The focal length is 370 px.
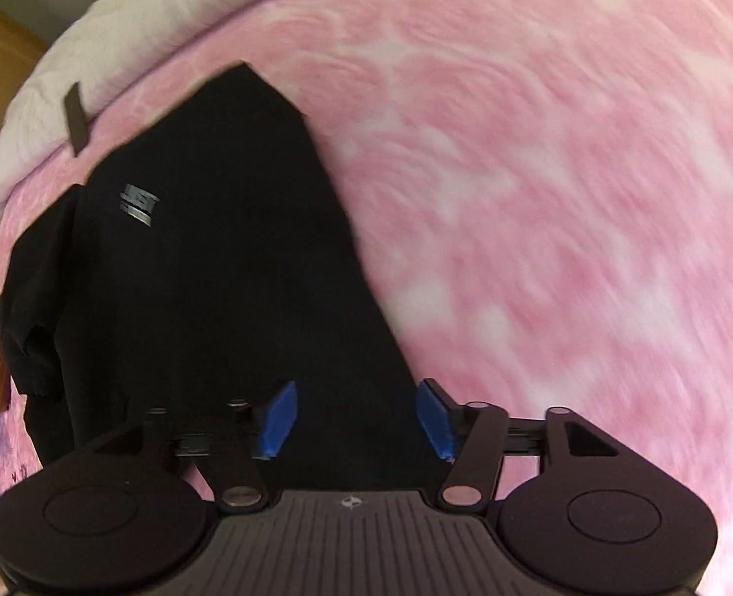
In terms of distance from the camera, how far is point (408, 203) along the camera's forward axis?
0.27m

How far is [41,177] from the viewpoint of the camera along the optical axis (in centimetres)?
63.9

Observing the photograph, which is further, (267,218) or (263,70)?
(263,70)

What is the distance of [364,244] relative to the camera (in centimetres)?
27.4

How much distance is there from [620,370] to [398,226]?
183 mm

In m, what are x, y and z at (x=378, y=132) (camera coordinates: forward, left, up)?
(0.293, -0.011, 0.140)

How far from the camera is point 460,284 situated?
0.24 meters

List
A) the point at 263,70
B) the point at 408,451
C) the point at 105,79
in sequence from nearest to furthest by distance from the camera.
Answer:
1. the point at 408,451
2. the point at 263,70
3. the point at 105,79

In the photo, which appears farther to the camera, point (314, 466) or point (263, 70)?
point (263, 70)

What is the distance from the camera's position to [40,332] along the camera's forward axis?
31.7 centimetres

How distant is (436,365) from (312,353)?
3.35 inches

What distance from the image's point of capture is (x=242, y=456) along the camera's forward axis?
0.07 m

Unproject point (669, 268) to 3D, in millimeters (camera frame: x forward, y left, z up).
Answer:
(187, -203, 20)

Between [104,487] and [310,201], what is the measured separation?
0.25m

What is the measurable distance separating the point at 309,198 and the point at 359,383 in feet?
0.47

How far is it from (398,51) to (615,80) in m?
0.21

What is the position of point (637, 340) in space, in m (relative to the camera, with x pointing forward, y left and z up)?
(0.188, -0.171, -0.026)

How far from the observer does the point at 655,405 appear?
0.568 feet

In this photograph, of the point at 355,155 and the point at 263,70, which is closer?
the point at 355,155

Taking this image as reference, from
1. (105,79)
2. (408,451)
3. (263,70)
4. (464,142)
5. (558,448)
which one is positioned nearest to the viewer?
(558,448)

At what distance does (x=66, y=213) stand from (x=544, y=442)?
0.52m

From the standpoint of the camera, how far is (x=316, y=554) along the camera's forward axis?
1.71 inches

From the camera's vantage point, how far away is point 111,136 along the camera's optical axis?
49.5 cm
